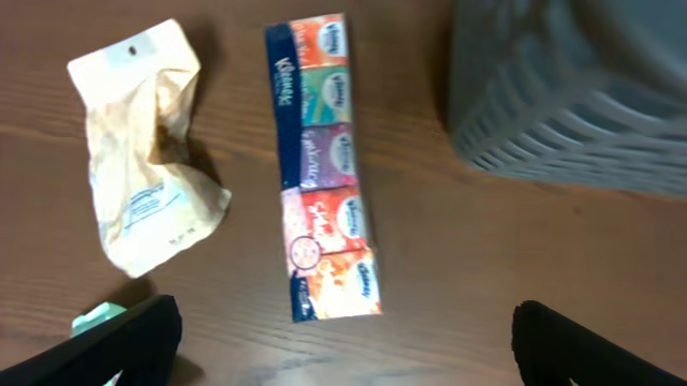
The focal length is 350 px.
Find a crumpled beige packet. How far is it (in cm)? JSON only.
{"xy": [145, 151], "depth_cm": 29.6}
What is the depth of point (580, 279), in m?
0.337
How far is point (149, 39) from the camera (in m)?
0.307
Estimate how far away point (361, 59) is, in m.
0.365
